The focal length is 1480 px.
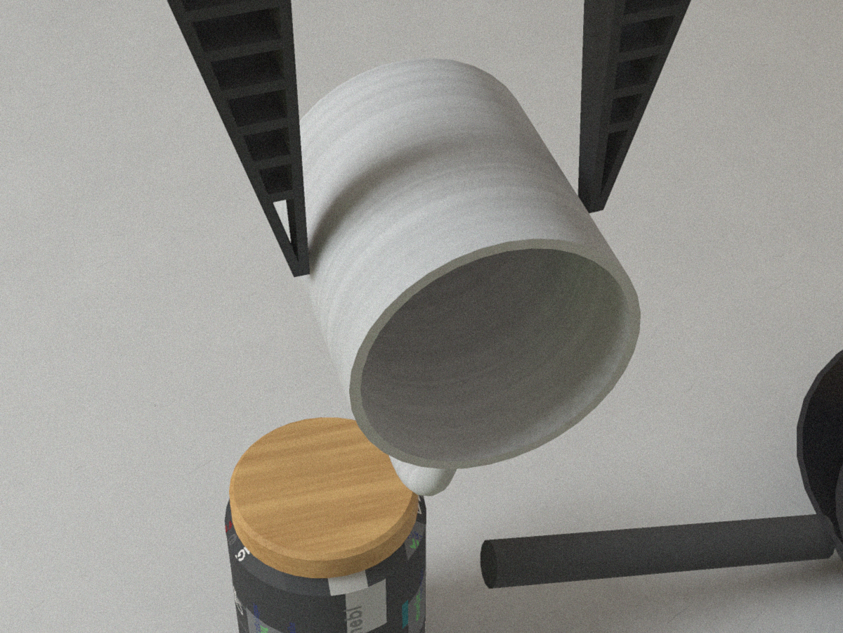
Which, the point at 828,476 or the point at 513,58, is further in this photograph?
the point at 513,58

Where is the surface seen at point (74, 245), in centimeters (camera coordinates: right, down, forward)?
(-21.7, -4.5, 92.8)

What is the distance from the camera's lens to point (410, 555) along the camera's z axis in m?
0.60

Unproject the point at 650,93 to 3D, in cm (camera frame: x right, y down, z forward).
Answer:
(5.9, -5.8, 38.4)

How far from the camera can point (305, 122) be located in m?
0.41

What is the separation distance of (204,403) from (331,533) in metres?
0.26

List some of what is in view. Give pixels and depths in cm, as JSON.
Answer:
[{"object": "jar", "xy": [324, 534], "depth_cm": 58.3}]

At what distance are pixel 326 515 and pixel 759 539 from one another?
0.22 metres

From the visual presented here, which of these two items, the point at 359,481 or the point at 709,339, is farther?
the point at 709,339

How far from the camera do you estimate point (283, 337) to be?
0.87m

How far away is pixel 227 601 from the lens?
0.73 metres

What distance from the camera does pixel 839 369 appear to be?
78.8 cm

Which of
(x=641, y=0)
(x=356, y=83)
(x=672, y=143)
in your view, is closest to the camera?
(x=641, y=0)

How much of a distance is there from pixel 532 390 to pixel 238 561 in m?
0.22

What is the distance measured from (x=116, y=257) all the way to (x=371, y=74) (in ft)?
1.77

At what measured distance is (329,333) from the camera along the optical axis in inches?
15.18

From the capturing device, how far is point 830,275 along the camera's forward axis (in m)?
0.91

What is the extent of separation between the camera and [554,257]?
0.43 metres
